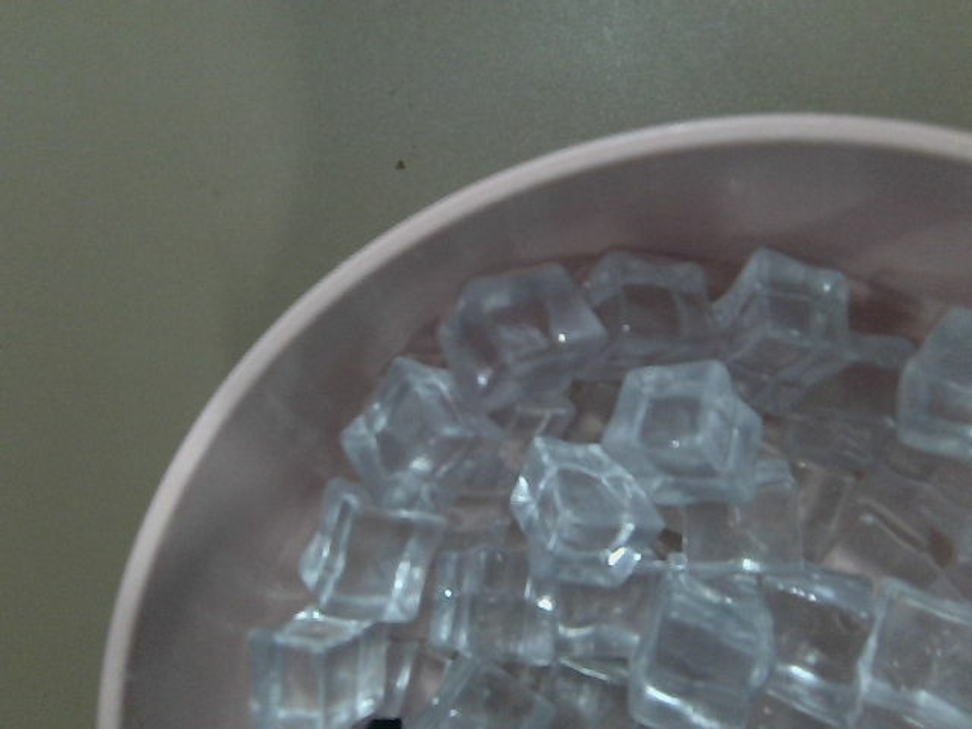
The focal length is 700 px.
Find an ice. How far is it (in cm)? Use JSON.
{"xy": [684, 432], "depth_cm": 13.9}
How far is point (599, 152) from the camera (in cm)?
9.5
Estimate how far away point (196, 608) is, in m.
0.12
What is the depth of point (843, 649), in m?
0.15
